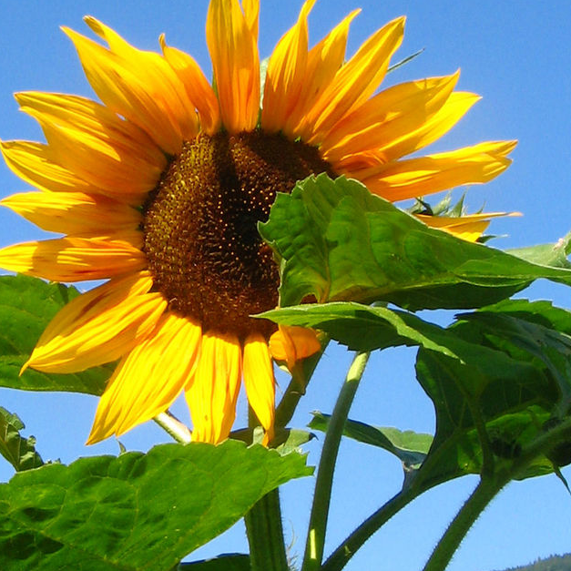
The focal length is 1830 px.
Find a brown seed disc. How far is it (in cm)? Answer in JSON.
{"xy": [223, 228], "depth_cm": 98.6}
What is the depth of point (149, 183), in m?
1.01
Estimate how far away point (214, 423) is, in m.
0.95
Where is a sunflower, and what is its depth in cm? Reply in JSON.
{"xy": [210, 198], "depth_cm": 98.9}
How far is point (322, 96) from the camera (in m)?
0.98
